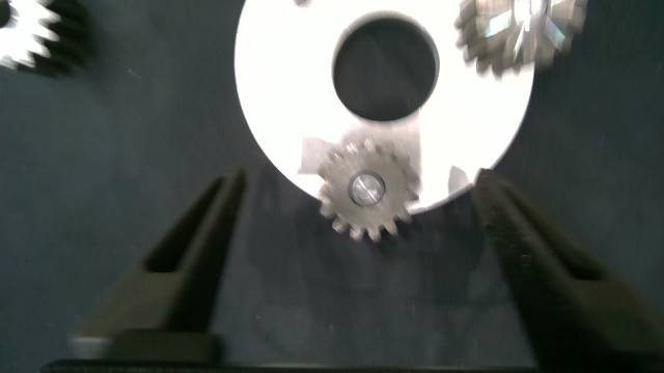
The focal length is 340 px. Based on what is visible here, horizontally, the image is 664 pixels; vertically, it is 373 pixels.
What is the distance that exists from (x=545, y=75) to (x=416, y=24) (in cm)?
6.9

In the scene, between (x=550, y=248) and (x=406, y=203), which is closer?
(x=550, y=248)

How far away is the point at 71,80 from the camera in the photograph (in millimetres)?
167

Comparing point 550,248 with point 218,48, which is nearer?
point 550,248

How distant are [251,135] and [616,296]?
0.492ft

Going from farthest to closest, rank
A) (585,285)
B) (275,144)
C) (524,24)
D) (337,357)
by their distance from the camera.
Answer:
(337,357), (275,144), (524,24), (585,285)

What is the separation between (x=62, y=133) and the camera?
0.171 meters

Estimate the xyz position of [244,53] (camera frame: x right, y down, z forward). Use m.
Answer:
(-0.041, -0.063, 0.158)

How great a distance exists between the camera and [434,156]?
0.162 m

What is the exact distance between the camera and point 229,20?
0.162 meters

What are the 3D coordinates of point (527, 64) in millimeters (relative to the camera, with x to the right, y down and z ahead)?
(79, -49, 134)

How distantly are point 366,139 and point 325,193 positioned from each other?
0.040m

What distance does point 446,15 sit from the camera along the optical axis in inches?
5.99

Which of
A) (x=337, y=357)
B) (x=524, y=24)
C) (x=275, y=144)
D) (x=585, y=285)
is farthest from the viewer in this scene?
(x=337, y=357)

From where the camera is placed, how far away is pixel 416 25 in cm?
15.6

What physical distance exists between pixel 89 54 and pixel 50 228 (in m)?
0.094

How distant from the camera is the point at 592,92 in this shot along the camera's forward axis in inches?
6.49

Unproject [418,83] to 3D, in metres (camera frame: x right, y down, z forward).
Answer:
(0.042, -0.050, 0.163)

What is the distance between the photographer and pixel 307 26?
0.508 feet

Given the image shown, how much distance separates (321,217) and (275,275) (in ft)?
0.132

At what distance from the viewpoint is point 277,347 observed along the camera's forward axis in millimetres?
185

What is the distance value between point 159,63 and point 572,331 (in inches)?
7.48

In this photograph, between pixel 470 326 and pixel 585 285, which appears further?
pixel 470 326
